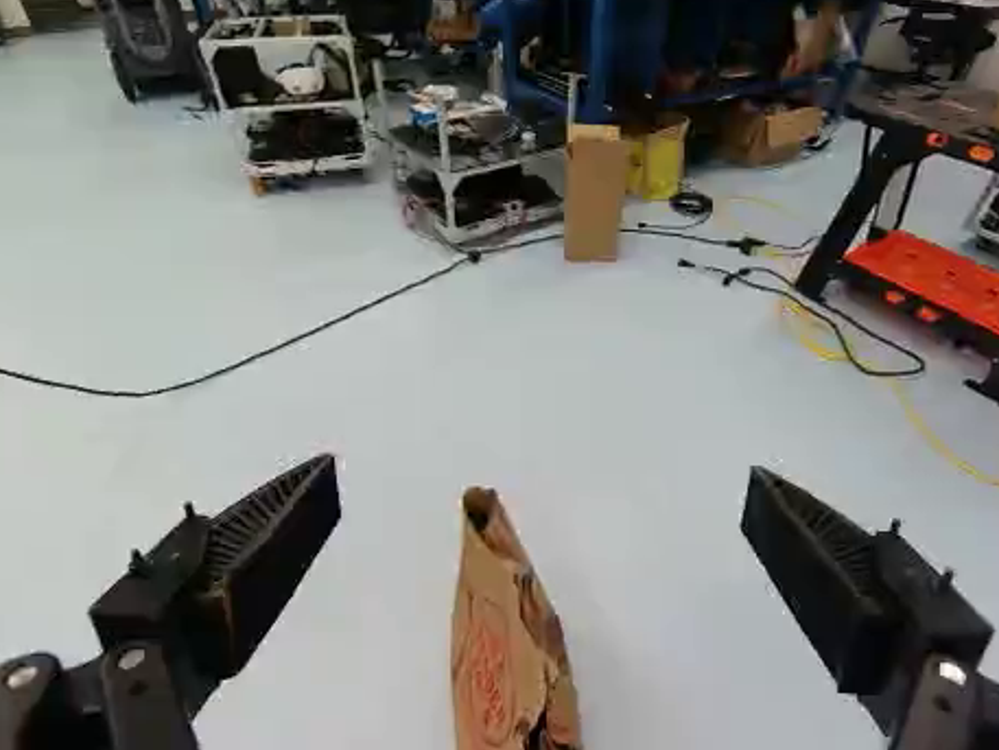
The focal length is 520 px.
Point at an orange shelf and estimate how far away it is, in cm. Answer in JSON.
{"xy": [947, 283], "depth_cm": 160.6}
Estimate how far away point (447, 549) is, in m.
1.073
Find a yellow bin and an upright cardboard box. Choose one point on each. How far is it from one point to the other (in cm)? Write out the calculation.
Yellow bin: pixel (656, 160), depth ≈ 224.9 cm
Upright cardboard box: pixel (595, 202), depth ≈ 182.0 cm
Offset across the image ≈ 43.7 cm
Depth offset = 224.9 − 182.0 = 42.9 cm
Distance = √(offset across the image² + depth offset²) = √(43.7² + 42.9²) = 61.2 cm
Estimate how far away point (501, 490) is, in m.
1.184
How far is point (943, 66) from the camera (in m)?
3.812
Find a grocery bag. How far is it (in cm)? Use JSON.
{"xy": [516, 716], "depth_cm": 63.1}
